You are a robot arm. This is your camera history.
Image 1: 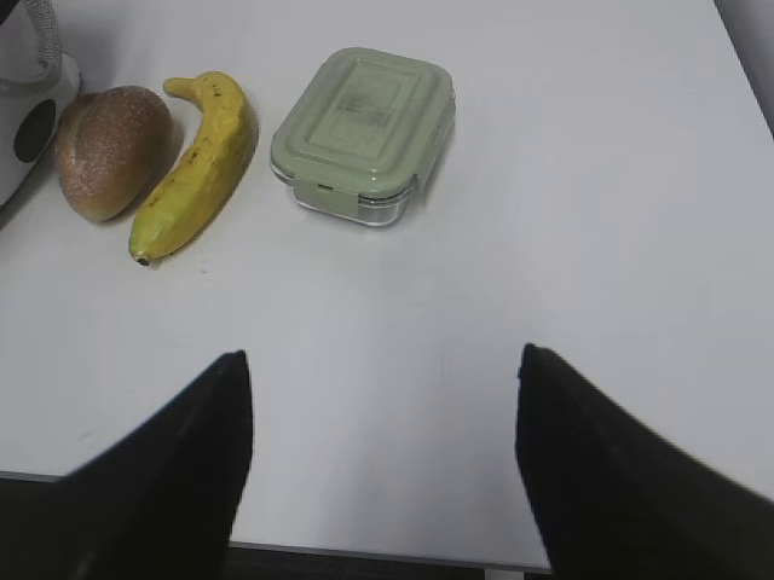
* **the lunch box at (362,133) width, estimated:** 11.1 cm
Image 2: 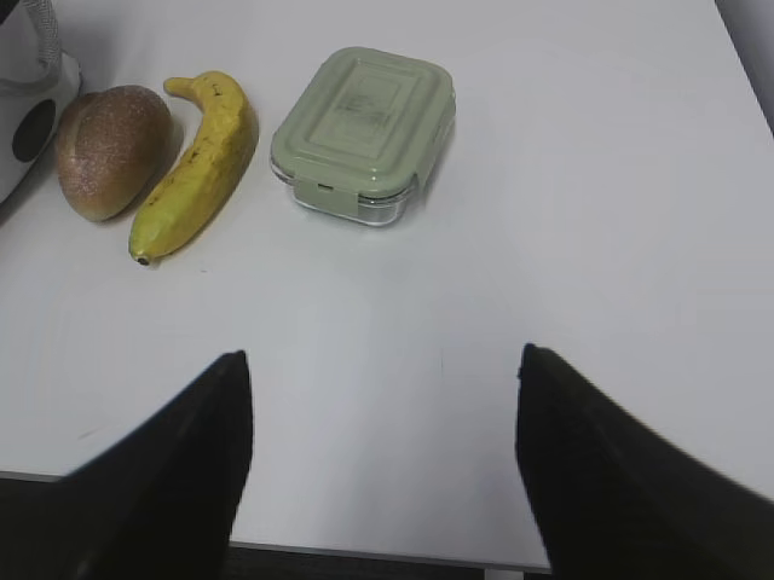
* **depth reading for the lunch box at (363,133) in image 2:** 40.5 cm
